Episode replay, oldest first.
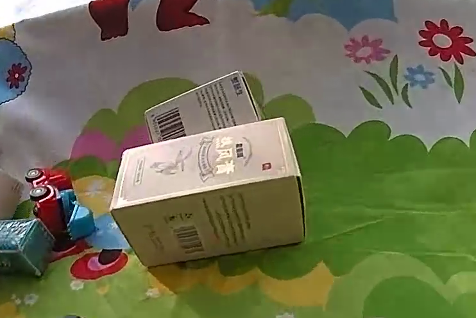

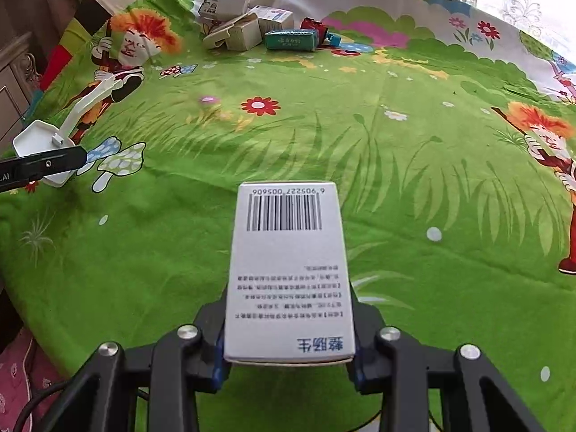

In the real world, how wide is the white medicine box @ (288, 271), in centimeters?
3.9 cm.

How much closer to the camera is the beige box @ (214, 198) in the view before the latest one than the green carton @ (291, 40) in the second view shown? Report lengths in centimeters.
13.6 cm.

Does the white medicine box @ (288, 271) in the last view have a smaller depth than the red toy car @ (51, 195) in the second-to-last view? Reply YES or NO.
YES.

